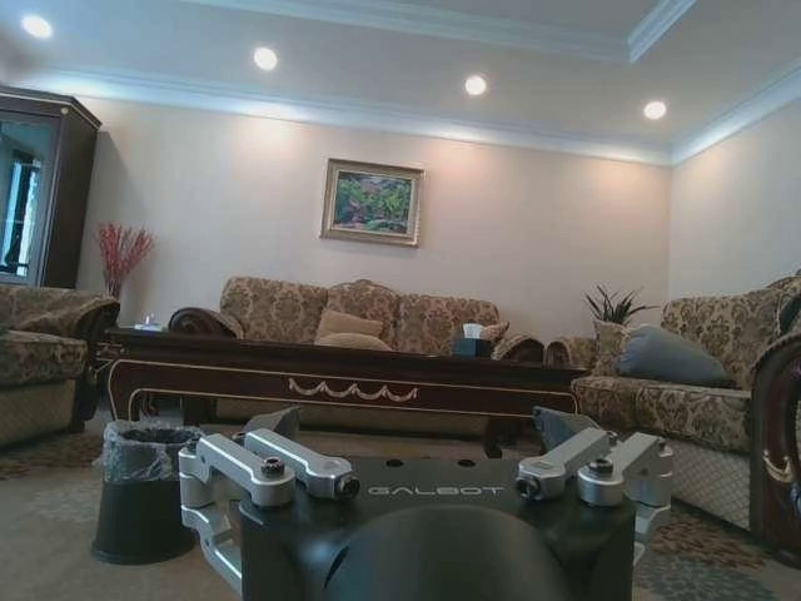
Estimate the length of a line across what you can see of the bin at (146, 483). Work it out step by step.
Actual size ≈ 34.8 cm
Edge pixels: (141, 564), (151, 422)
Size in the image = √((151 - 141)² + (564 - 422)²) = 142 px
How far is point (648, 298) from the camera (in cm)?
417.0
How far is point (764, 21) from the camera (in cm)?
278.9
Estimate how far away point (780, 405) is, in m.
1.409
